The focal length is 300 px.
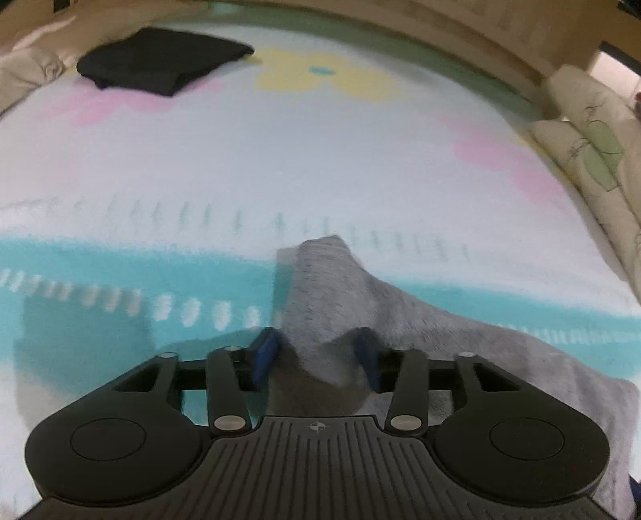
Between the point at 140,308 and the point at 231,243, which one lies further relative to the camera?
the point at 231,243

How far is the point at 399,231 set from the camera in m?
0.20

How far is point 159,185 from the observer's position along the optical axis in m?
0.18

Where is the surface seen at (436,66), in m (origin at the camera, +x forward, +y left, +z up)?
(0.522, -0.264, 0.460)

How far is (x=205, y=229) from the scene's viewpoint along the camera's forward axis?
0.17m

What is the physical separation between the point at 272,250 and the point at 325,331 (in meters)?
0.06

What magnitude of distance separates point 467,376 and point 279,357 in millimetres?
83

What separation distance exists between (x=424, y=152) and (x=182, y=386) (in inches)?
10.98

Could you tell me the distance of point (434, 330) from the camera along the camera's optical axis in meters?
0.15

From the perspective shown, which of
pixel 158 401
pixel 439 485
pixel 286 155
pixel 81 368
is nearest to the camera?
pixel 439 485

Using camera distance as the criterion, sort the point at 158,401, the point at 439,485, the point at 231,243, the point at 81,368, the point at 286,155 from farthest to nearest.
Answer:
the point at 286,155, the point at 231,243, the point at 81,368, the point at 158,401, the point at 439,485

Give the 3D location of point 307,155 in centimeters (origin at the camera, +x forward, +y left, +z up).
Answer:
(22.3, 1.0, 8.9)

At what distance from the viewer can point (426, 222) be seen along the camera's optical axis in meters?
0.21

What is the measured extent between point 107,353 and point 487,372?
16.8cm

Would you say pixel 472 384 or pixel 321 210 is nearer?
pixel 472 384

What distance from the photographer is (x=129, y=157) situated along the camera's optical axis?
0.609 ft

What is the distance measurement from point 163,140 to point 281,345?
0.19 metres

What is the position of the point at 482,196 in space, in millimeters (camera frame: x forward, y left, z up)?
(253, -158, 71)

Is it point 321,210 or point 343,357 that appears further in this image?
point 321,210

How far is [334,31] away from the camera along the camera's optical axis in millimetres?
480

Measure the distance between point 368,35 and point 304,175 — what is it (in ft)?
2.03

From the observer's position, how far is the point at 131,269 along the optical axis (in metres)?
0.14

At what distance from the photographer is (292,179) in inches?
8.06
